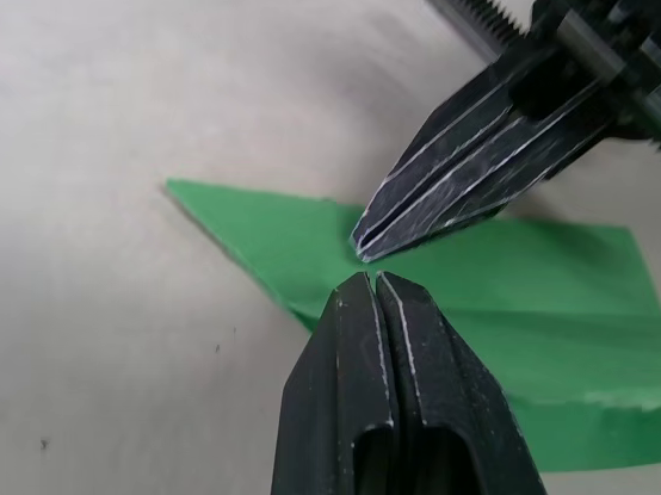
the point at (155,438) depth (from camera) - 3.9 inches
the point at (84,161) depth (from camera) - 4.9 inches
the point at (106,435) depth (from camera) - 3.9 inches
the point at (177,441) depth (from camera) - 3.9 inches
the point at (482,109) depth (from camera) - 4.5 inches
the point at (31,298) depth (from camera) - 4.2 inches
